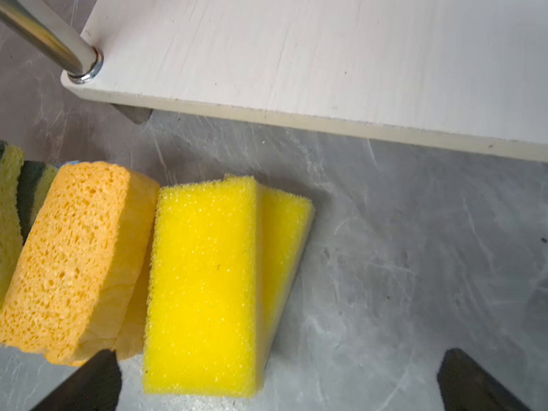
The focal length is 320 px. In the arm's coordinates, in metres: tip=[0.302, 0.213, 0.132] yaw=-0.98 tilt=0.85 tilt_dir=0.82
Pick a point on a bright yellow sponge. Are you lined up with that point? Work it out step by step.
Bright yellow sponge: pixel (204, 353)
Spot straight below the gripper: (327, 336)
Offset right in the picture ~ -0.062 m
Offset up in the picture ~ -0.006 m
Picture right, in the arm's axes = (cos(yaw), sin(yaw)) = (cos(-0.98), sin(-0.98)) = (0.557, -0.830)
Picture up, in the arm's axes = (-sin(yaw), cos(yaw)) = (0.830, 0.557)
Move = offset right * picture right + offset up * picture up = -0.062 * (0.557, -0.830) + (-0.006) * (0.830, 0.557) = (-0.040, 0.048) m
Goal = tip + move = (0.302, 0.213) + (-0.040, 0.048) = (0.262, 0.261) m
Distance to move = sqrt((-0.040)**2 + 0.048**2) = 0.062 m
Lined up (within 0.02 m)? 0.062 >= 0.02, so no
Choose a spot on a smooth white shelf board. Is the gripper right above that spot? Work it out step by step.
Smooth white shelf board: pixel (484, 30)
Spot straight below the gripper: (327, 336)
Offset right in the picture ~ 0.100 m
Offset up in the picture ~ 0.146 m
Picture right, in the arm's axes = (cos(yaw), sin(yaw)) = (cos(-0.98), sin(-0.98)) = (0.557, -0.830)
Picture up, in the arm's axes = (-sin(yaw), cos(yaw)) = (0.830, 0.557)
Move = offset right * picture right + offset up * picture up = 0.100 * (0.557, -0.830) + 0.146 * (0.830, 0.557) = (0.177, -0.002) m
Goal = tip + move = (0.302, 0.213) + (0.177, -0.002) = (0.479, 0.211) m
Distance to move = sqrt(0.177**2 + (-0.002)**2) = 0.177 m
Lined up (within 0.02 m)? 0.177 >= 0.02, so no
